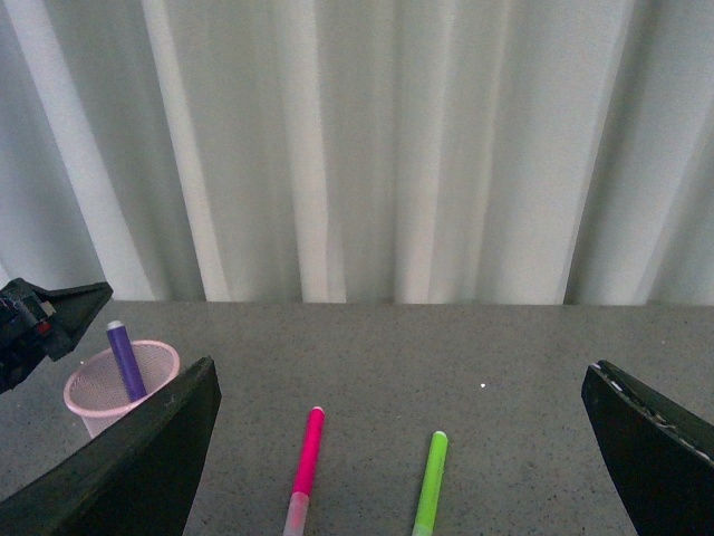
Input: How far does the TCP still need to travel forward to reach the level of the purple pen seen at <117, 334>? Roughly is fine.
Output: approx. 23 centimeters
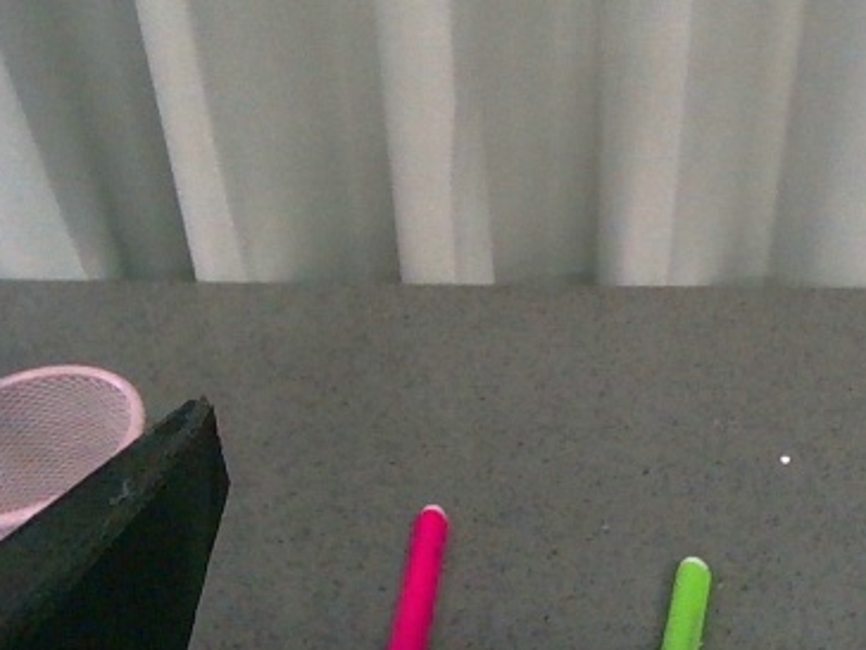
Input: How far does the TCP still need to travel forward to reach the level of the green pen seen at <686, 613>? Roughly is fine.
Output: approx. 19 centimeters
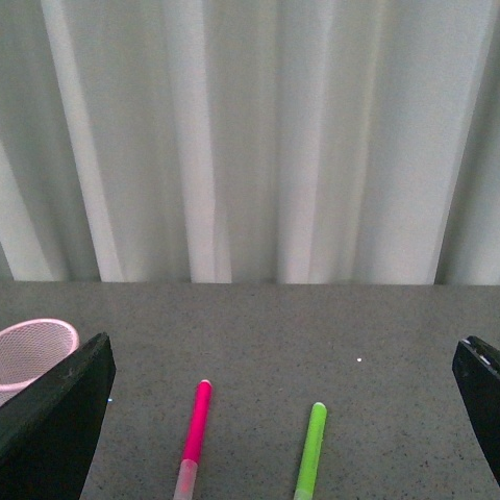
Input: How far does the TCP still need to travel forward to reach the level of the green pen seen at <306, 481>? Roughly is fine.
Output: approx. 13 centimeters
